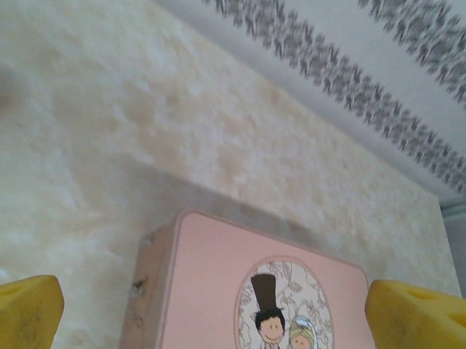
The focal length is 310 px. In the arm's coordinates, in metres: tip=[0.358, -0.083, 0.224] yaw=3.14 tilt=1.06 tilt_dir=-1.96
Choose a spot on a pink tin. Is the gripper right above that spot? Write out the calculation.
Pink tin: at (226, 294)
Going straight down, the gripper lands at: (68, 321)
Gap right in the picture: about 0.096 m
Gap up in the picture: about 0.020 m
Picture right, in the arm's axes = (cos(yaw), sin(yaw)) = (cos(3.14), sin(3.14)) = (-1.000, 0.002)
Picture up, in the arm's axes = (-sin(yaw), cos(yaw)) = (-0.002, -1.000)
Move = gap right * picture right + gap up * picture up = 0.096 * (-1.000, 0.002) + 0.020 * (-0.002, -1.000) = (-0.096, -0.020) m
New position = tip + move = (0.358, -0.083) + (-0.096, -0.020) = (0.262, -0.103) m
Length of the move = sqrt((-0.096)^2 + (-0.020)^2) = 0.098 m
Lined up (within 0.02 m)? 0.098 >= 0.02, so no
